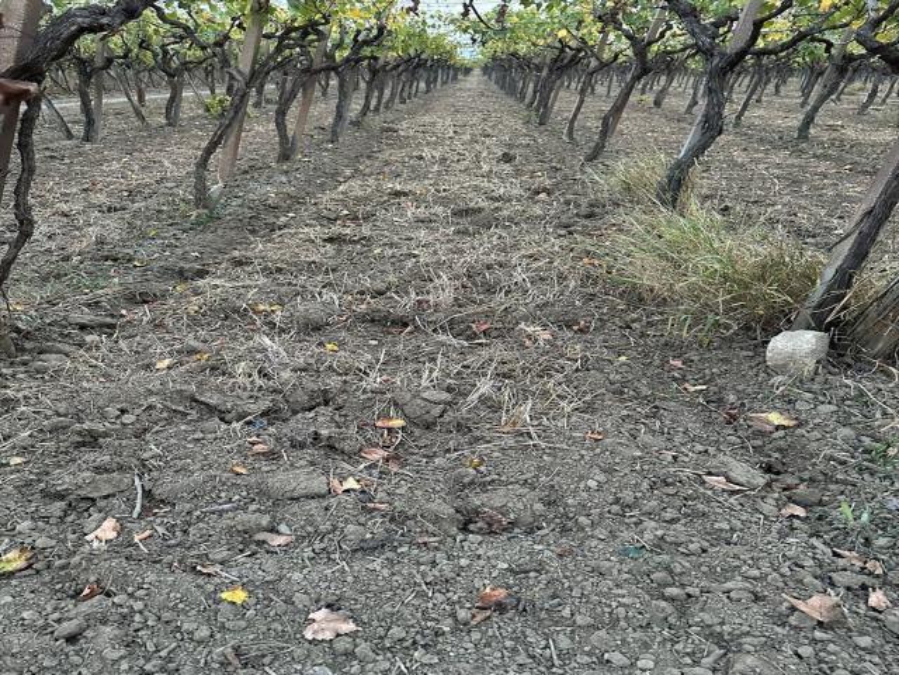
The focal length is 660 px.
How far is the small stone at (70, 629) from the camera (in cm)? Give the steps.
Edge pixels: (53, 634), (87, 625)
True size ≈ 9.4 cm
Apparent size = √((87 − 53)² + (634 − 625)²) = 35 px
Depth = focal length × true size ÷ apparent size = 660 × 9.4 ÷ 35 = 177.3 cm
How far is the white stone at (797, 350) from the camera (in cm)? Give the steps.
Edge pixels: (765, 353), (827, 353)
True size ≈ 31.0 cm
Apparent size = 827 − 765 = 62 px
Depth = focal length × true size ÷ apparent size = 660 × 31.0 ÷ 62 = 330.0 cm
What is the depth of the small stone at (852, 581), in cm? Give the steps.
Edge pixels: (829, 576), (875, 583)
True size ≈ 14.6 cm
Apparent size = √((875 − 829)² + (583 − 576)²) = 47 px
Depth = focal length × true size ÷ apparent size = 660 × 14.6 ÷ 47 = 205.0 cm
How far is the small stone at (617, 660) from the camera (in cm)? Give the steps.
Edge pixels: (605, 653), (628, 666)
True size ≈ 7.3 cm
Apparent size = √((628 − 605)² + (666 − 653)²) = 26 px
Depth = focal length × true size ÷ apparent size = 660 × 7.3 ÷ 26 = 185.3 cm
